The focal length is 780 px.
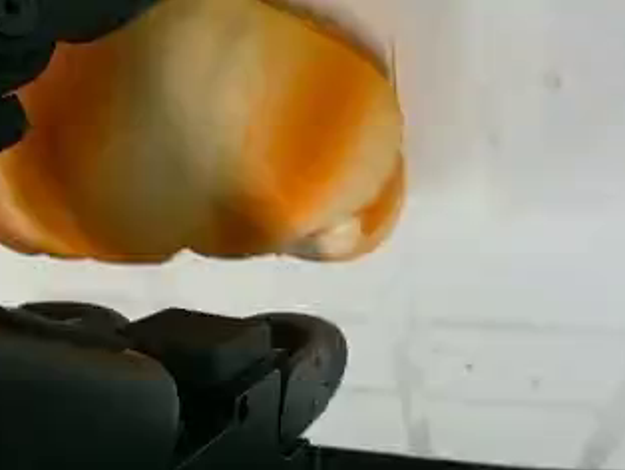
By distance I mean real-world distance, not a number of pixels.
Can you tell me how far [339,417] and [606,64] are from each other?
298 millimetres

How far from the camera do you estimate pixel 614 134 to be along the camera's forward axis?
18.8cm

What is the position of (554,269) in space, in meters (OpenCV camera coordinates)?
(0.072, 0.010, 0.250)

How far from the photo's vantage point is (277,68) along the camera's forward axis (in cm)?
15.2

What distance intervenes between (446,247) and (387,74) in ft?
0.277

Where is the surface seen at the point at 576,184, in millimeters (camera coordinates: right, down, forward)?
(65, -13, 208)

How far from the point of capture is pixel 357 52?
162 mm

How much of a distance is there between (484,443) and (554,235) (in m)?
0.230

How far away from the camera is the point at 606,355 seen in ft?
1.002

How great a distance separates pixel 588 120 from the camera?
7.25 inches

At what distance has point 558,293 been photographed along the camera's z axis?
0.265 m

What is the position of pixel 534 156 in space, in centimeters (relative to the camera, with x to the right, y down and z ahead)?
(5.3, -1.9, 19.9)

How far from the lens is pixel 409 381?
0.362 meters

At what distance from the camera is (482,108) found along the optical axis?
18.4 centimetres

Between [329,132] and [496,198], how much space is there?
0.243 ft

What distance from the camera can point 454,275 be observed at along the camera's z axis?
26.2 centimetres

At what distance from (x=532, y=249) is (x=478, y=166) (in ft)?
0.159

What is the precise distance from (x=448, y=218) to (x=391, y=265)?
0.036 meters
